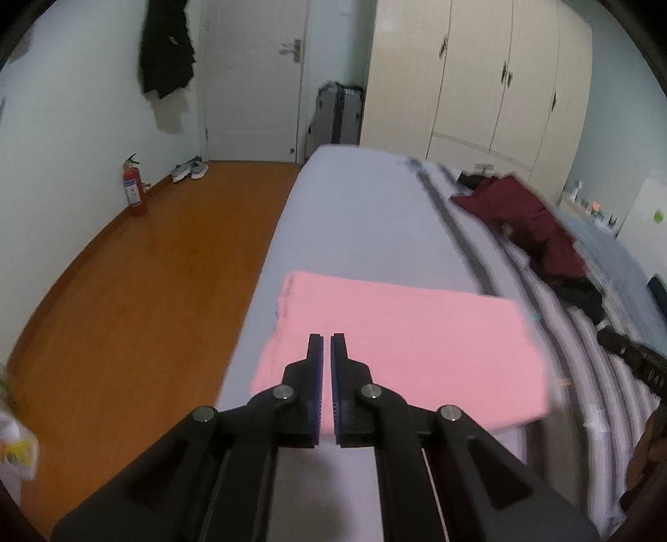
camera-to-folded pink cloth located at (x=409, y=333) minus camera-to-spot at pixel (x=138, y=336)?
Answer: Approx. -0.463 m.
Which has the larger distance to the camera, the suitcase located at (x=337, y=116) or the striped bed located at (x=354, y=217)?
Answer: The suitcase.
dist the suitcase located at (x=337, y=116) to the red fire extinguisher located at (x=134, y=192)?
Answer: Approx. 1.237 m.
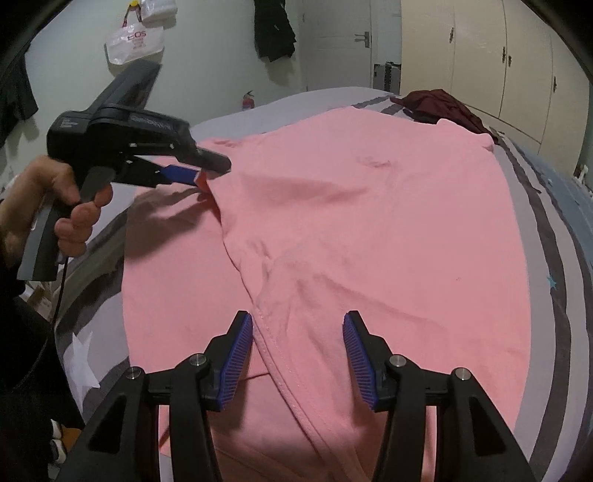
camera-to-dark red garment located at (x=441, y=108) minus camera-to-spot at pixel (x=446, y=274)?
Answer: Approx. 0.325 m.
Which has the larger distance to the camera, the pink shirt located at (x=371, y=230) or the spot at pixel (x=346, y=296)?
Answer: The pink shirt located at (x=371, y=230).
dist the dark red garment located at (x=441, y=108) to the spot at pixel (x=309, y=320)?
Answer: Approx. 0.720 m.
